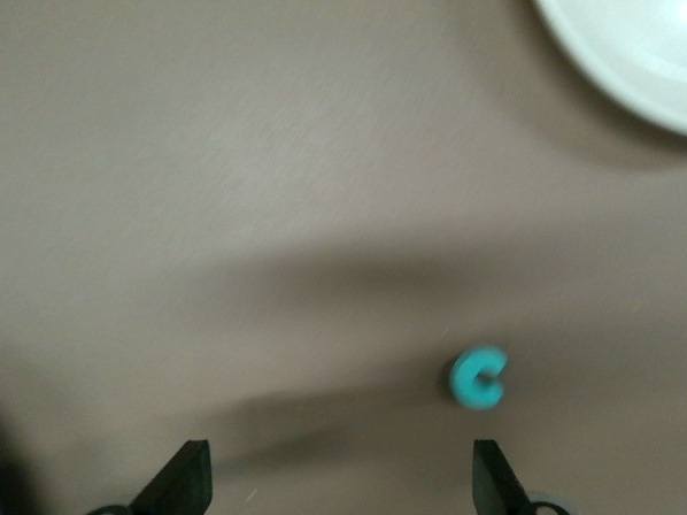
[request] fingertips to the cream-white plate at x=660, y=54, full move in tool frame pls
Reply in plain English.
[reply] Shift 132 mm to the right, 155 mm up and 35 mm forward.
